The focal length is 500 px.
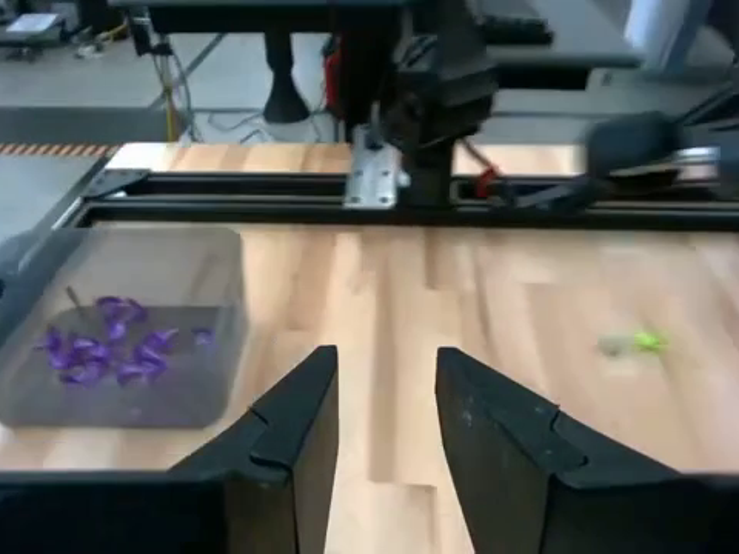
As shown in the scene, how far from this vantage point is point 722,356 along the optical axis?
1.300ft

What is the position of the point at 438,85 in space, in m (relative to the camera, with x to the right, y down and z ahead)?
(0.057, -0.161, 0.424)

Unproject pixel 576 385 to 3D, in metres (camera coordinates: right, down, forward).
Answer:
(0.153, 0.081, 0.376)

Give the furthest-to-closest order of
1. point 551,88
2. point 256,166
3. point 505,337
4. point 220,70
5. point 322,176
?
point 220,70
point 551,88
point 256,166
point 322,176
point 505,337

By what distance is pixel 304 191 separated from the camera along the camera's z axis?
55.1 cm

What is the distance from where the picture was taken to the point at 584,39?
2.487 ft

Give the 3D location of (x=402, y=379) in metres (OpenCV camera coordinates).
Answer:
(0.025, 0.078, 0.380)

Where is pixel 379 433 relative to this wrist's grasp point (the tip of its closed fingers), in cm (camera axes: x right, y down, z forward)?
(0.2, 8.8, 23.6)

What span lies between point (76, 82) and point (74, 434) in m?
3.50

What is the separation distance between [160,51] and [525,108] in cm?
214.1

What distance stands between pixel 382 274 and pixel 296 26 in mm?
466

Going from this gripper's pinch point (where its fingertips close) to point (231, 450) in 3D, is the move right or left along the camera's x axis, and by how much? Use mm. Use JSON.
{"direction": "left", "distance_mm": 21}

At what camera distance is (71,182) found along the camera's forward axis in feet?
7.20

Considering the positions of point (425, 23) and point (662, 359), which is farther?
point (425, 23)

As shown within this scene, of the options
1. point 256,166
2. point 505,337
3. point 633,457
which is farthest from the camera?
point 256,166

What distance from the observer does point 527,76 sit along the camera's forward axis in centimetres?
73.5

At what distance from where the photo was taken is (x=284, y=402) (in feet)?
0.25

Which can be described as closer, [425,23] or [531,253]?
[425,23]

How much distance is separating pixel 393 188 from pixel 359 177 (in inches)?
1.67

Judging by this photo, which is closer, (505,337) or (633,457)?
(633,457)

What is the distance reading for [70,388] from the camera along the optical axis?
0.31 meters

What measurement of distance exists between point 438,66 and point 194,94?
9.323ft

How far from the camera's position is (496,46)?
73.4cm

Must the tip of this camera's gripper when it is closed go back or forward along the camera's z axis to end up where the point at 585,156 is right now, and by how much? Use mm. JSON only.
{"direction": "forward", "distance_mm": 154}

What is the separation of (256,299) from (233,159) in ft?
0.84

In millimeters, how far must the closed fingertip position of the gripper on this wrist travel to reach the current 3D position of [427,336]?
307

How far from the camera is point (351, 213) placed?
0.52m
